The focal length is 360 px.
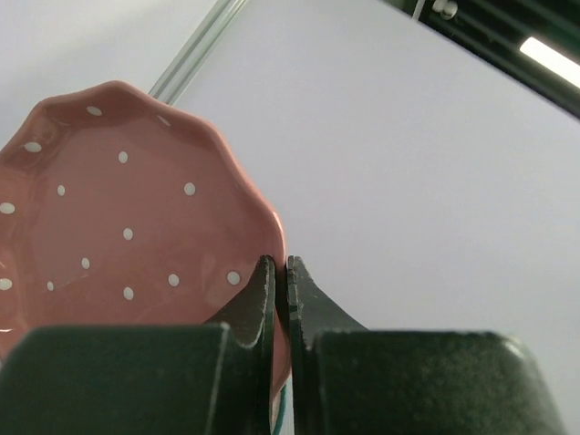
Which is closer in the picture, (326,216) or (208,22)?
(326,216)

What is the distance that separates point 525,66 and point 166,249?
2735mm

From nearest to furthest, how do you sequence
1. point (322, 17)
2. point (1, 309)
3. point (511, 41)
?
point (1, 309) < point (322, 17) < point (511, 41)

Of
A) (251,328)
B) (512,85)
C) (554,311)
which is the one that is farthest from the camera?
(512,85)

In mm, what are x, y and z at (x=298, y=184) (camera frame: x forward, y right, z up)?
(587, 14, 54)

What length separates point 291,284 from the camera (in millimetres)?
111

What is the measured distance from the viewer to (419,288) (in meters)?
0.533

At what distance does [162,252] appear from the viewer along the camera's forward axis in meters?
0.177

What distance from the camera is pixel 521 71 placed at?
2.284 m

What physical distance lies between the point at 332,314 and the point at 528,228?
55.1 centimetres

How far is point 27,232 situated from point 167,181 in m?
0.092

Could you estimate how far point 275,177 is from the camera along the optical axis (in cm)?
59.5

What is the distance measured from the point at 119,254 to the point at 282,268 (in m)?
0.100

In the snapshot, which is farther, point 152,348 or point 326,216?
point 326,216

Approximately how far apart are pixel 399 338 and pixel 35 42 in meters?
0.536

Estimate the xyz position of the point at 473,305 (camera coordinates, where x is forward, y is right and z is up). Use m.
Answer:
(0.518, 0.271, -0.129)

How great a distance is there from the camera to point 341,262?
21.98 inches

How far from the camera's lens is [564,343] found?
49.3 centimetres

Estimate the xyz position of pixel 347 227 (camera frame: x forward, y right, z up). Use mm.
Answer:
(566, 92, -16)

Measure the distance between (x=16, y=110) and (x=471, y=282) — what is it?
2.139 feet

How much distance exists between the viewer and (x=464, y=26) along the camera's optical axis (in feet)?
7.442

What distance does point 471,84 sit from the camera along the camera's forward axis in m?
0.558

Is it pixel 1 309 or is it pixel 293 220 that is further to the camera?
pixel 293 220
